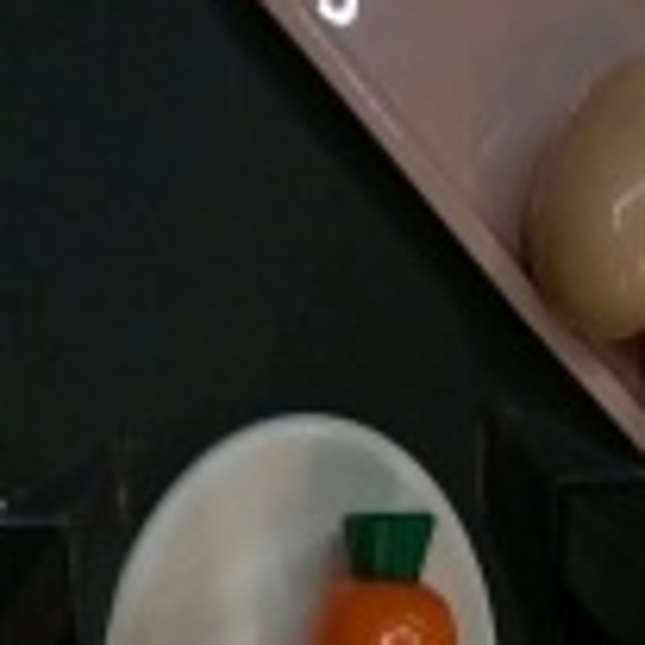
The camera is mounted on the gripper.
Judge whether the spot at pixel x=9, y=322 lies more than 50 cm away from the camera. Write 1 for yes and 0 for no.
0
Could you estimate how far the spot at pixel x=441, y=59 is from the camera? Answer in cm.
25.5 cm
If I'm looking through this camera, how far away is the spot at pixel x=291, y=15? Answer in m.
0.236 m
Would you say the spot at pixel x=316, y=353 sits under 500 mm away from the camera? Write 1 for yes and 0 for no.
1
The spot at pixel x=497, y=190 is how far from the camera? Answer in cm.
25.7 cm
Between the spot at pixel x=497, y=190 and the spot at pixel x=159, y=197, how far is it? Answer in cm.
8.8 cm
